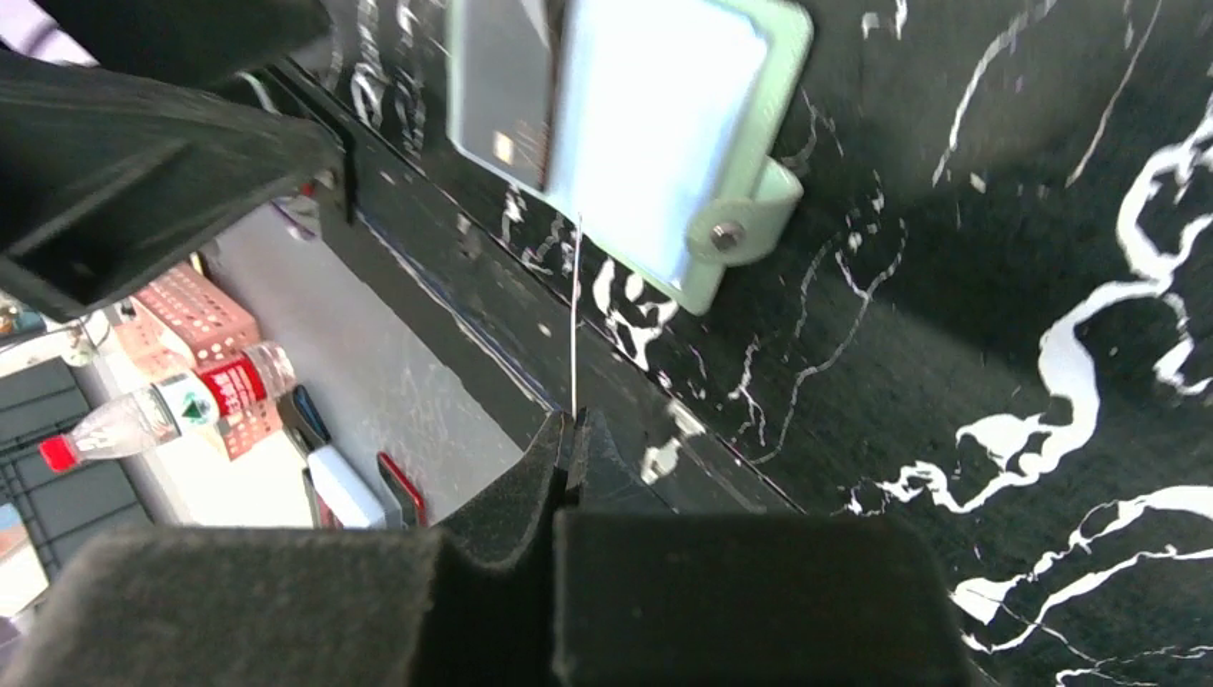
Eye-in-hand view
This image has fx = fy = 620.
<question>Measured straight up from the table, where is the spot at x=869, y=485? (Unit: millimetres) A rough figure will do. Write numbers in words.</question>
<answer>zero millimetres</answer>
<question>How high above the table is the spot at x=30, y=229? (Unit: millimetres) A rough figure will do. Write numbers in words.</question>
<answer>one hundred seventy-one millimetres</answer>
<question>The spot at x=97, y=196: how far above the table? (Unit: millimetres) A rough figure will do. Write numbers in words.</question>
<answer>one hundred fifty-seven millimetres</answer>
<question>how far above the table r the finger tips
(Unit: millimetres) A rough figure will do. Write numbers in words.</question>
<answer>ninety-seven millimetres</answer>
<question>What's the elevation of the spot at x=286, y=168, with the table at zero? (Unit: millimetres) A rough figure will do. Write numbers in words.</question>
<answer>one hundred fifteen millimetres</answer>
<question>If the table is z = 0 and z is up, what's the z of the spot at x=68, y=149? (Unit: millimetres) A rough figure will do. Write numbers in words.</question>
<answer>one hundred fifty-eight millimetres</answer>
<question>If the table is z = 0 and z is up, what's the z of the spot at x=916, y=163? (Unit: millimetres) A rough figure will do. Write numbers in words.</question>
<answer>zero millimetres</answer>
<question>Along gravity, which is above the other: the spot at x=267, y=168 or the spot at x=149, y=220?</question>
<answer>the spot at x=149, y=220</answer>
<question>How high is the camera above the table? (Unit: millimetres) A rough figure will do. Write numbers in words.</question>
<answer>one hundred seventy-seven millimetres</answer>
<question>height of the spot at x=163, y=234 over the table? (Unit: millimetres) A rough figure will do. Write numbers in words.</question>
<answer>one hundred forty-six millimetres</answer>
